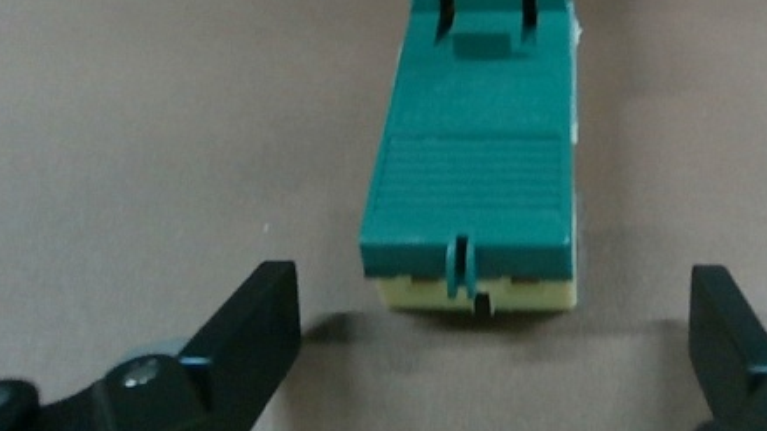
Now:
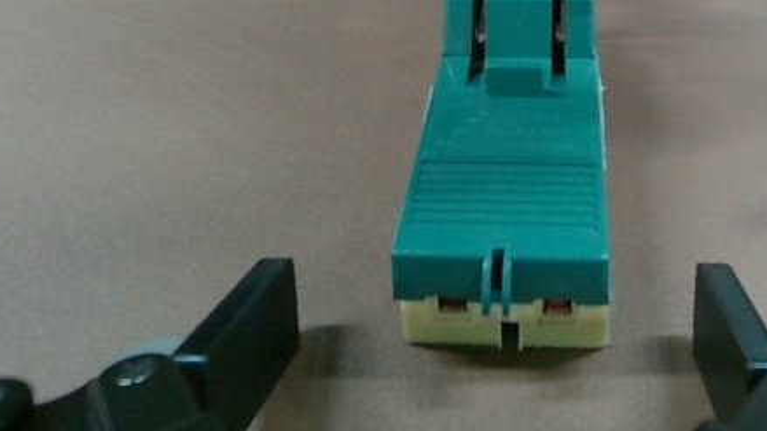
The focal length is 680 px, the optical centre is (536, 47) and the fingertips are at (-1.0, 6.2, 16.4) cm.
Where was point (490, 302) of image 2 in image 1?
[455, 286]
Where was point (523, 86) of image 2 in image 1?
[491, 48]
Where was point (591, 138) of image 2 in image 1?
[558, 107]
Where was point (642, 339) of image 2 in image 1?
[611, 299]
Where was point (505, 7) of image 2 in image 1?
out of view
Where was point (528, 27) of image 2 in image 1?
out of view
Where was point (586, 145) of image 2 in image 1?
[553, 115]
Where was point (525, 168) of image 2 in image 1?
[490, 143]
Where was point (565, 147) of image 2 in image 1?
[531, 118]
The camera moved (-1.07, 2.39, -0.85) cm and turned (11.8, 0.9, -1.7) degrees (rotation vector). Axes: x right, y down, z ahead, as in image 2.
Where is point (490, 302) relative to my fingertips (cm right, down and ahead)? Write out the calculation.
Same point in image 1: (455, 286)
Lens distortion: small
With the camera's turn undone = (455, 286) rotated by (-11.8, -0.9, 1.7) degrees = (425, 456)
Parallax in y = 456 - 302 = 154 px
Pixels from centre = 456 - 47 = 409 px
Depth = (focal length * move down - pixels from centre * move ahead) / parallax = (680 * 2.39 - 409 * (-0.85)) / 154 = (1625.2 - (-347.65)) / 154 = 1972.85 / 154 = 12.8 cm
Right of the camera = (x - centre x) * depth / focal length = (490 - 536) * 12.8 / 680 = -0.9 cm
Down from the camera = (y - centre y) * depth / focal length = (302 - 47) * 12.8 / 680 = 4.8 cm
From the fingertips = (right, down, depth) - fingertips = (-0.9, 4.8, 12.8) - (-1.0, 6.2, 16.4) = (0.1, -1.4, -3.6) cm
Between the fingers? maybe
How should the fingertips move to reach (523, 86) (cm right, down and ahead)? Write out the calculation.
Same point in image 1: (491, 48)
Lens distortion: small
With the camera's turn undone = (491, 48) rotated by (-11.8, -0.9, 1.7) degrees = (477, 189)
Parallax in y = 189 - 86 = 103 px
Pixels from centre = 189 - 47 = 142 px
Depth = (focal length * move down - pixels from centre * move ahead) / parallax = (680 * 2.39 - 142 * (-0.85)) / 103 = (1625.2 - (-120.7)) / 103 = 1745.9 / 103 = 17.0 cm
Right of the camera = (x - centre x) * depth / focal length = (523 - 536) * 17.0 / 680 = -0.3 cm
Down from the camera = (y - centre y) * depth / focal length = (86 - 47) * 17.0 / 680 = 1.0 cm
From the fingertips = (right, down, depth) - fingertips = (-0.3, 1.0, 17.0) - (-1.0, 6.2, 16.4) = (0.7, -5.2, 0.6) cm
Between the fingers? no
